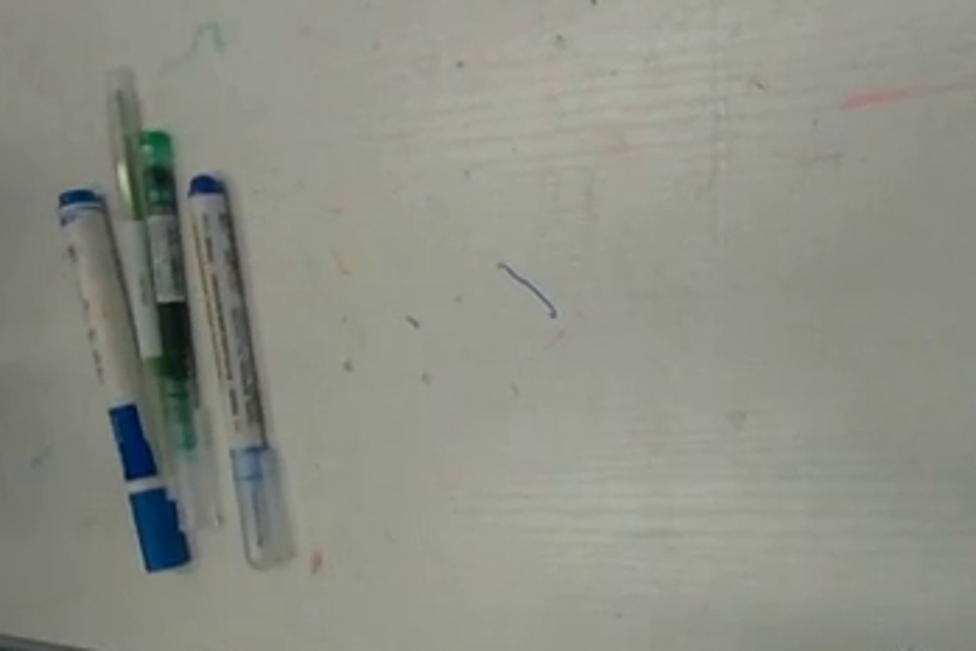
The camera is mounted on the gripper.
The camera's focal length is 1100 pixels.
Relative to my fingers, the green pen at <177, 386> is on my left.
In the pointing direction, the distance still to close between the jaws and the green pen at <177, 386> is 7.6 in.
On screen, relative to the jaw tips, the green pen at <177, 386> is higher.
